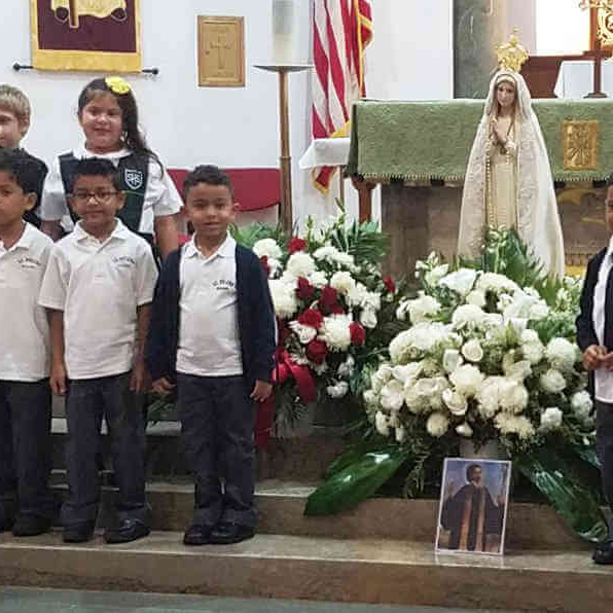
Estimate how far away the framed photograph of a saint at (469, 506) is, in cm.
462.9
